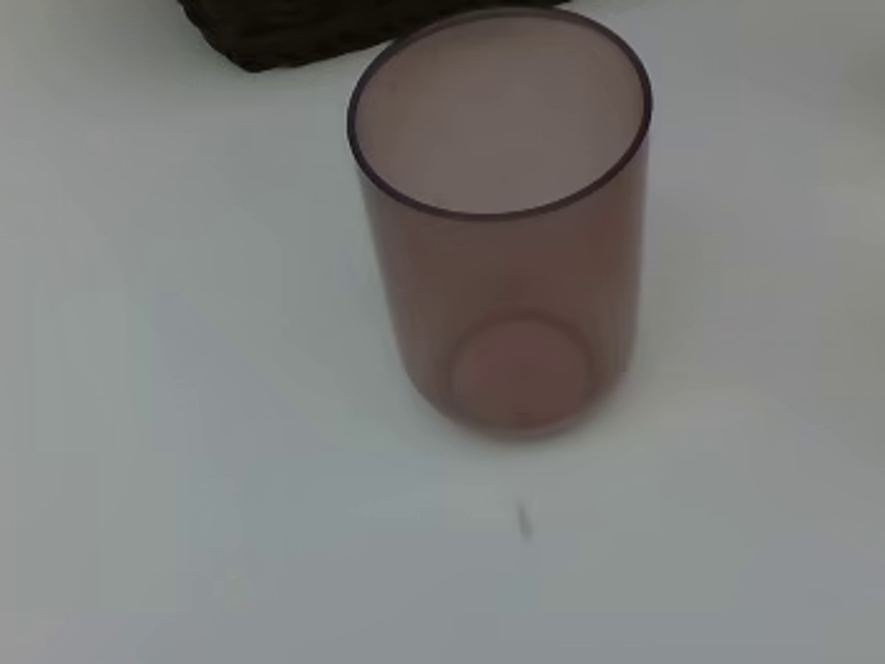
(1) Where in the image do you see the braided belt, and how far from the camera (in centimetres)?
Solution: not visible
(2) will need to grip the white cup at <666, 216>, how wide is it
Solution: not in view
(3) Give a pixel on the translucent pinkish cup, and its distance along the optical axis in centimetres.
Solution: <501, 225>, 32.4 cm
